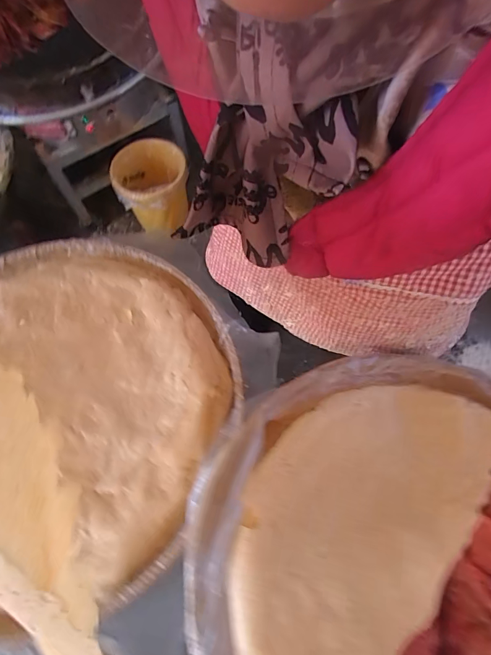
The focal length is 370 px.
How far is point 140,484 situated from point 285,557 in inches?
11.79

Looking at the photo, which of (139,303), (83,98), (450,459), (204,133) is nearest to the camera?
(204,133)

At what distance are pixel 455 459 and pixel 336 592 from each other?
11.08 inches

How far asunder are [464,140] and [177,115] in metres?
1.281

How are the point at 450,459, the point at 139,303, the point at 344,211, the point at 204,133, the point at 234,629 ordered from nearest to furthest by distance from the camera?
1. the point at 344,211
2. the point at 204,133
3. the point at 234,629
4. the point at 450,459
5. the point at 139,303

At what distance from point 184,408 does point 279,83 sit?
0.667 m

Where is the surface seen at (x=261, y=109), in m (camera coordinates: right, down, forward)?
(0.008, -0.108, 0.184)

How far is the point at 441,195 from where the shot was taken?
18.4cm

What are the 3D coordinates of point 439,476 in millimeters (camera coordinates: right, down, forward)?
(319, 244, 611)

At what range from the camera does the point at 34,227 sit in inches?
50.67

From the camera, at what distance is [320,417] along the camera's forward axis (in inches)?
24.40

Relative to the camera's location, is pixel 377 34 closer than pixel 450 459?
Yes

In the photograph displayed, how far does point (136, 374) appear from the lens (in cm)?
80.0

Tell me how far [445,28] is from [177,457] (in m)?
0.717

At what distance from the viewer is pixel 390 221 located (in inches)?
8.44

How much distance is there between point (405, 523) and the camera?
0.589m

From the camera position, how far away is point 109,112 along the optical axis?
3.482 feet

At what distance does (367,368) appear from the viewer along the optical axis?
661mm

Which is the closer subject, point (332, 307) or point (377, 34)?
point (377, 34)

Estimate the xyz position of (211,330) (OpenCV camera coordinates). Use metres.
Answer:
(-0.080, 0.007, 0.887)

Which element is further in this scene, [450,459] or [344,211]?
[450,459]

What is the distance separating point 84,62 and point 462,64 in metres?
1.033

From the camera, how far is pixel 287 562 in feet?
1.811
